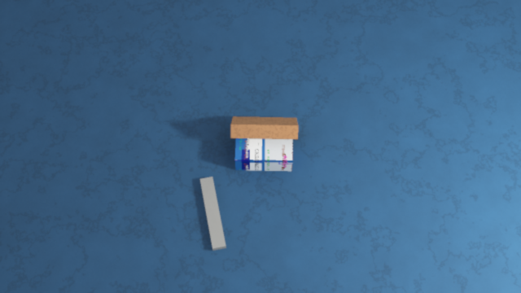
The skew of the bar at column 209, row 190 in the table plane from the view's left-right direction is 78°.
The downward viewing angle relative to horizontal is 60°.
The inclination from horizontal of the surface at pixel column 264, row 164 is 90°.
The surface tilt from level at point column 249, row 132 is 44°.
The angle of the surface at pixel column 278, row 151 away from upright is 90°.
